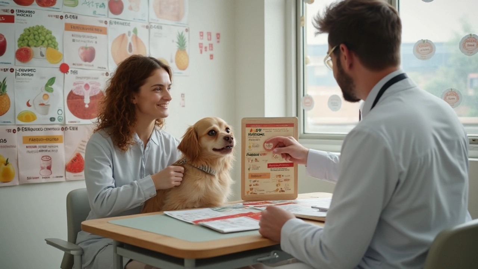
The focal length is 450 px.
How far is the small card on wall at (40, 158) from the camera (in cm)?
263.7
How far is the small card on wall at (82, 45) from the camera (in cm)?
279.9
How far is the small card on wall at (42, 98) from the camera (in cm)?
263.1
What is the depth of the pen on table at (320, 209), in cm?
173.8
